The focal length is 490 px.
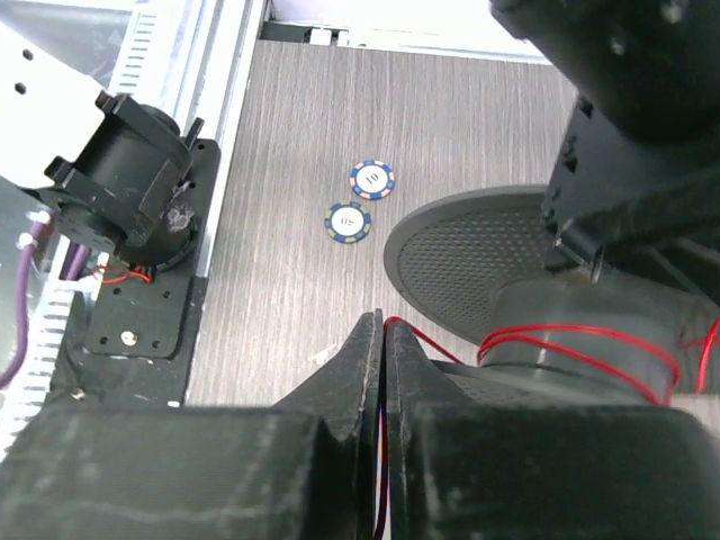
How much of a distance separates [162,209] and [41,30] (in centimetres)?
33.2

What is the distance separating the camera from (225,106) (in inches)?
18.73

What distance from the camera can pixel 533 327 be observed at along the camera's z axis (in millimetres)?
173

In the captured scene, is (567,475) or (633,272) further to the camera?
(633,272)

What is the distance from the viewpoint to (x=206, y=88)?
1.581ft

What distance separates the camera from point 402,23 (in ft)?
1.72

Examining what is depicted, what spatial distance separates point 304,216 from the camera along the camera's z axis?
0.43 m

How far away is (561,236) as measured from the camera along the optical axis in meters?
0.11

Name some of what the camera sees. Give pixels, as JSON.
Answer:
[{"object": "cable", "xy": [578, 327]}]

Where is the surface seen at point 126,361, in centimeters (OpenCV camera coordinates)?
(-18.0, 7.1, 38.8)

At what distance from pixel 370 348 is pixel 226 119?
0.41 meters

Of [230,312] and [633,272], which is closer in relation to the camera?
[633,272]

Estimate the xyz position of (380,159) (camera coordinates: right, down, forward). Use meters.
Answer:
(0.020, -0.103, 0.454)

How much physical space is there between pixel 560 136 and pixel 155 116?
1.172 feet

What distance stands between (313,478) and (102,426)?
0.02m

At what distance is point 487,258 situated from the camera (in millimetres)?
201

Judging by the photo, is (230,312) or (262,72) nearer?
(230,312)

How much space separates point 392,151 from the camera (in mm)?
457
